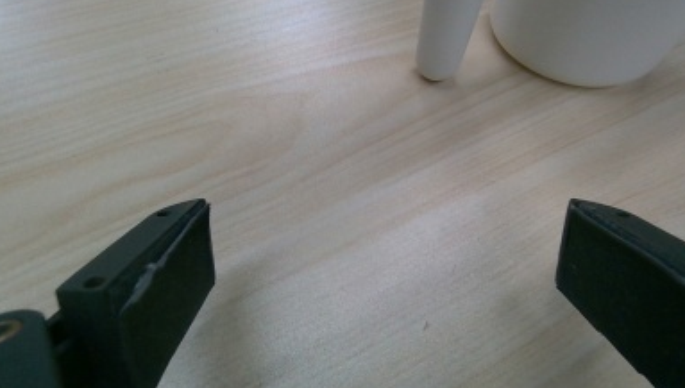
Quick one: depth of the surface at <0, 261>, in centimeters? about 11.4 cm
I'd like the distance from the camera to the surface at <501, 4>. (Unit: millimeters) about 155 mm
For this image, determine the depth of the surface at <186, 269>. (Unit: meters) about 0.077 m
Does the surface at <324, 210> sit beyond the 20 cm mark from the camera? no
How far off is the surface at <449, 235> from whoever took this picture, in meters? about 0.121 m
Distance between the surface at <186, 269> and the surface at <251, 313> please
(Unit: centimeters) about 3.6 cm
